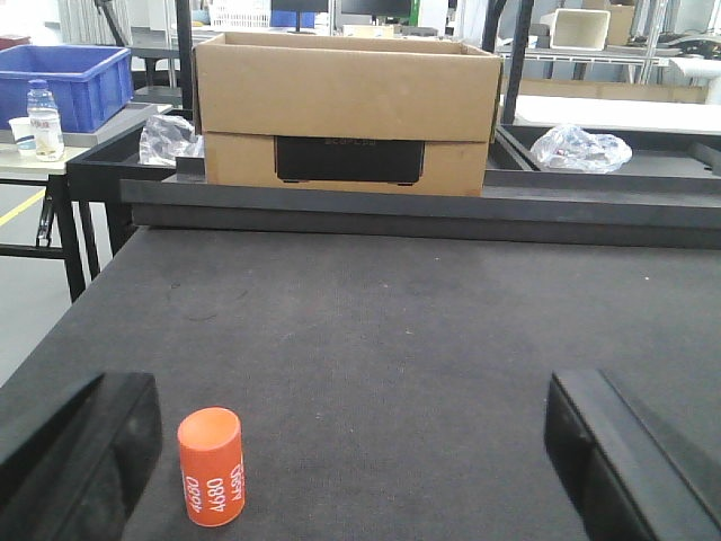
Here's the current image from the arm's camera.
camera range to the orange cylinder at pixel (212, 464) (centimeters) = 40
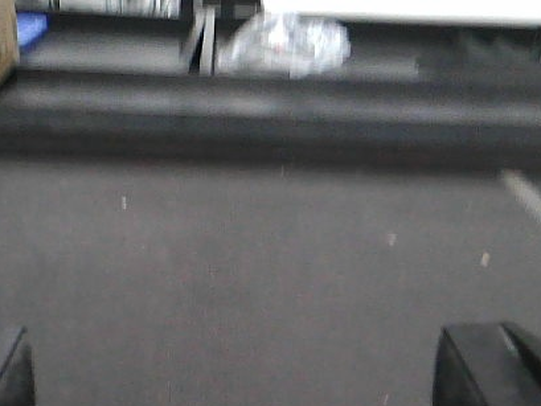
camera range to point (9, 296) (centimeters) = 59
